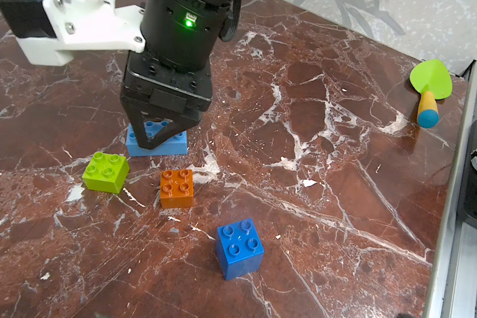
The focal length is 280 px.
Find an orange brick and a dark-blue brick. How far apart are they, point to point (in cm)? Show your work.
Orange brick: at (176, 188), depth ≈ 27.5 cm
Dark-blue brick: at (239, 246), depth ≈ 22.5 cm
Offset across the image ≈ 7.7 cm
Depth offset = 27.5 - 22.5 = 5.0 cm
Distance = √(offset across the image² + depth offset²) = √(7.7² + 5.0²) = 9.2 cm
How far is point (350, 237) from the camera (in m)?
0.291
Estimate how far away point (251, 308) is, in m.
0.237
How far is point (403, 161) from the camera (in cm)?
36.9
